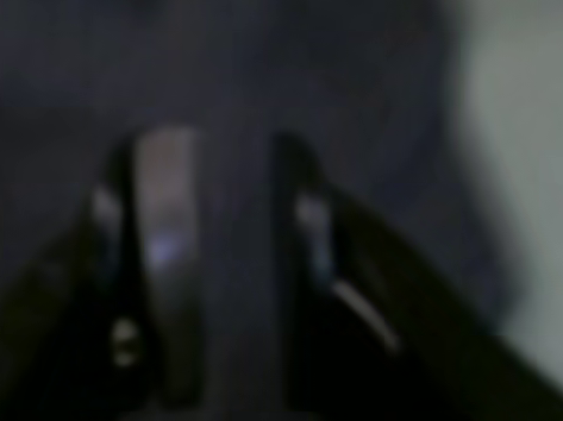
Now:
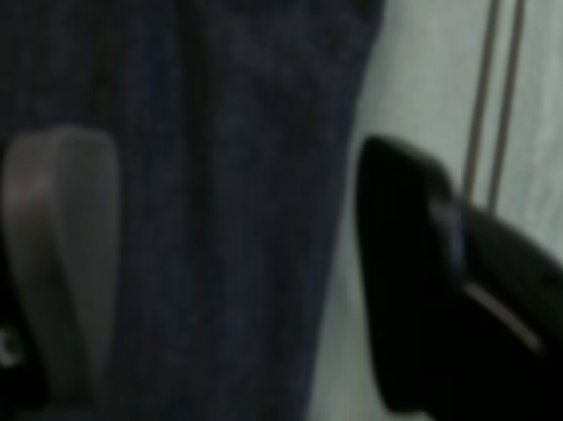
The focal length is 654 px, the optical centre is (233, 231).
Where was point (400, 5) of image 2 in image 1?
out of view
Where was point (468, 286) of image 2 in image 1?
on the gripper
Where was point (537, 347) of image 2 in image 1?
on the gripper
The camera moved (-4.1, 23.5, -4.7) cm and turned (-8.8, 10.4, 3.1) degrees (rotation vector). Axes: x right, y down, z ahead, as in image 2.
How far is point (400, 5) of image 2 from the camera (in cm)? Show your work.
In image 1: out of view, so can't triangulate
Estimated depth ≈ 20.8 cm
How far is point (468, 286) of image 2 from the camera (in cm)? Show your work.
In image 1: it moves with the camera, so can't triangulate
Estimated depth ≈ 8.1 cm
